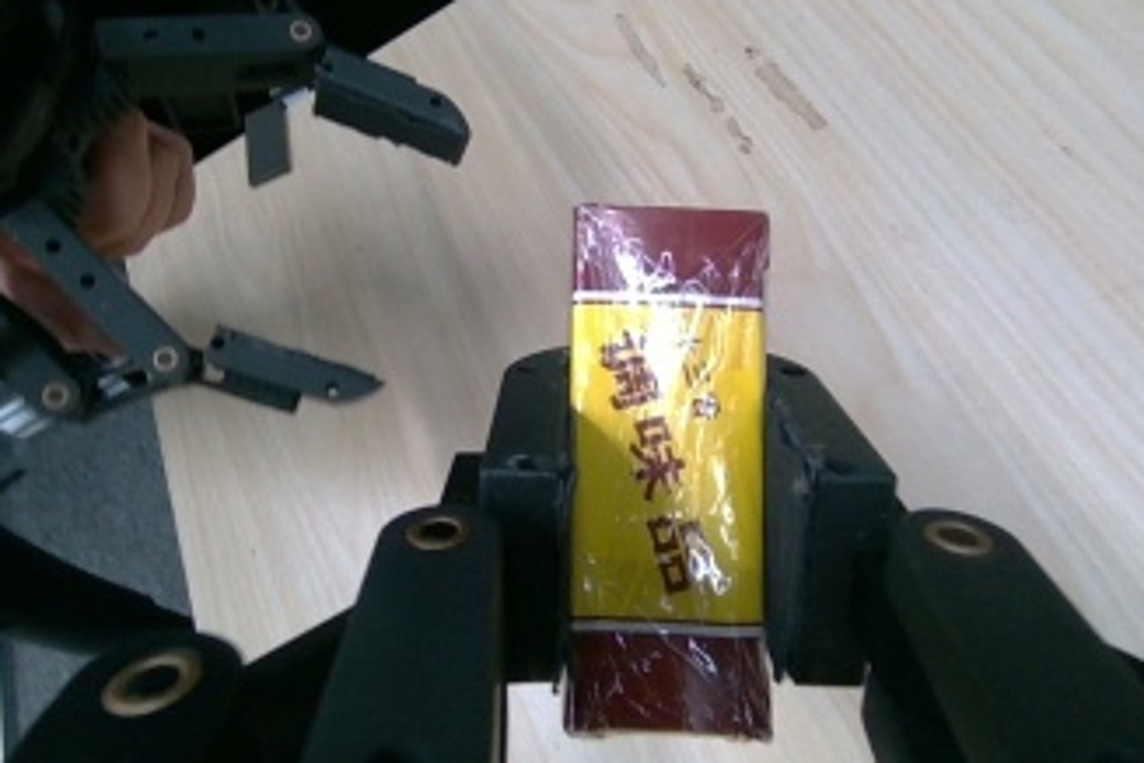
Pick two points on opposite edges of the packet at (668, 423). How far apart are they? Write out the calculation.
Physical size ≈ 6.0 cm
Opposite edges: (668, 208), (668, 729)
Size in pixels = 729 − 208 = 521 px
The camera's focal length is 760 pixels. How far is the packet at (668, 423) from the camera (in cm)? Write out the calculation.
Distance = focal length × physical size ÷ size in pixels = 760 × 6.0 ÷ 521 = 8.8 cm
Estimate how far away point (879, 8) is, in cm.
28.9
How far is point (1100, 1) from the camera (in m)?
0.263
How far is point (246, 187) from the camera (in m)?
0.358
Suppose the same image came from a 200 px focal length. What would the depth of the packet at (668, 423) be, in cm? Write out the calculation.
Distance = focal length × physical size ÷ size in pixels = 200 × 6.0 ÷ 521 = 2.3 cm
